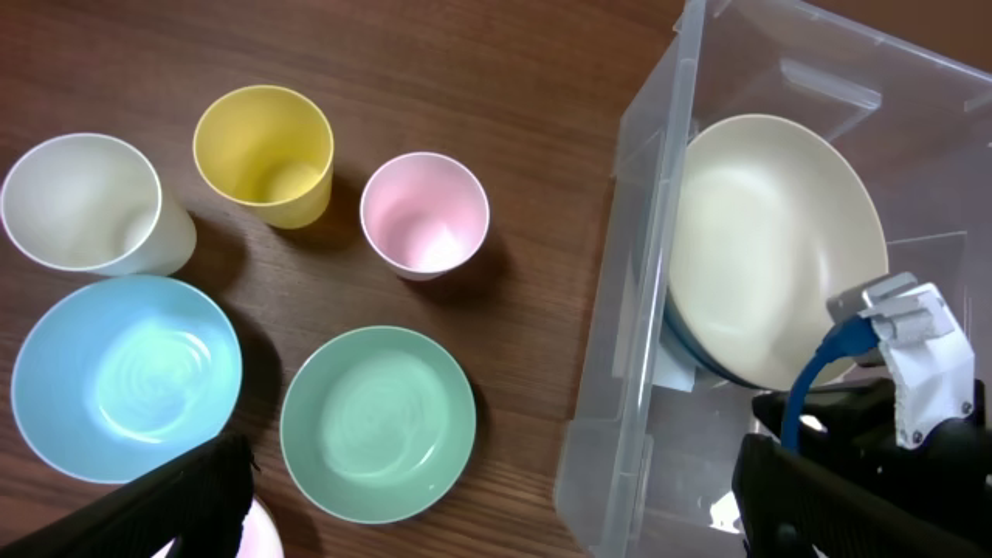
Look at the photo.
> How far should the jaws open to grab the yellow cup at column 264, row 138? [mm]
79 mm.
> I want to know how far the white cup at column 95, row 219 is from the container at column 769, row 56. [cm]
47.3 cm.
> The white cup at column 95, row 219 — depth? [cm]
31.7 cm.
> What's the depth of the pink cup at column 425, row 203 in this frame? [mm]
368 mm.
